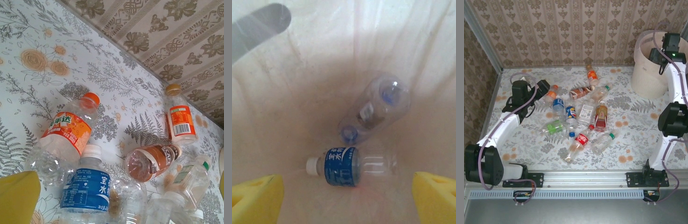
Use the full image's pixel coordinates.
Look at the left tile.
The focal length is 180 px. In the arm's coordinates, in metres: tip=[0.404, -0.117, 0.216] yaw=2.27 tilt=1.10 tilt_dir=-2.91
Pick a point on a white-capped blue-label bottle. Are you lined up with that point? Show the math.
White-capped blue-label bottle: at (86, 191)
Spot straight below the gripper: (26, 194)
Error right in the image ≈ 0.052 m
Error up in the image ≈ 0.002 m
Image right, in the arm's axes = (cos(yaw), sin(yaw)) = (cos(2.27), sin(2.27)) = (-0.644, 0.765)
Image up, in the arm's axes = (-sin(yaw), cos(yaw)) = (-0.765, -0.644)
Move = error right · image right + error up · image up = 0.052 · (-0.644, 0.765) + 0.002 · (-0.765, -0.644) = (-0.035, 0.038) m
Target = tip + move = (0.404, -0.117) + (-0.035, 0.038) = (0.369, -0.079) m
Distance to move = √((-0.035)² + 0.038²) = 0.052 m
Lined up (within 0.02 m)? 0.052 ≥ 0.02, so no
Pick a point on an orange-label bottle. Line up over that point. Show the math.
Orange-label bottle: at (66, 135)
Spot straight below the gripper: (26, 194)
Error right in the image ≈ 0.017 m
Error up in the image ≈ 0.065 m
Image right, in the arm's axes = (cos(yaw), sin(yaw)) = (cos(2.27), sin(2.27)) = (-0.644, 0.765)
Image up, in the arm's axes = (-sin(yaw), cos(yaw)) = (-0.765, -0.644)
Move = error right · image right + error up · image up = 0.017 · (-0.644, 0.765) + 0.065 · (-0.765, -0.644) = (-0.061, -0.029) m
Target = tip + move = (0.404, -0.117) + (-0.061, -0.029) = (0.343, -0.146) m
Distance to move = √((-0.061)² + (-0.029)²) = 0.068 m
Already lined up (within 0.02 m)? 0.068 ≥ 0.02, so no
